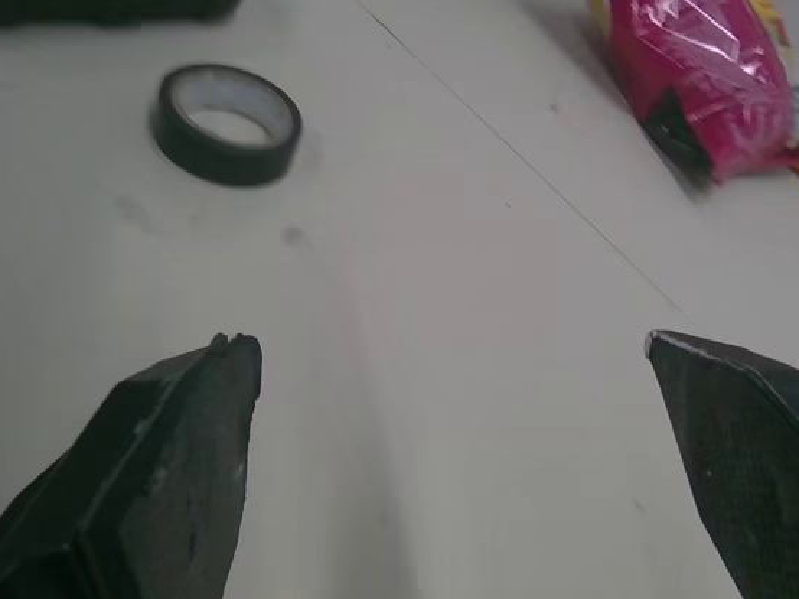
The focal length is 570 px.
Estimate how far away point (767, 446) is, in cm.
6.8
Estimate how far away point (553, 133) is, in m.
0.336
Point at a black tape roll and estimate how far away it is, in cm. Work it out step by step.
Position in the image: (192, 90)
Endpoints: (158, 102), (295, 148)
Size in pixels = √((295 − 158)² + (148 − 102)²) = 145 px
Physical size ≈ 4.9 cm
Depth = focal length × physical size / size in pixels = 570 × 4.9 / 145 = 19.3 cm
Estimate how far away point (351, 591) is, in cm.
13.5
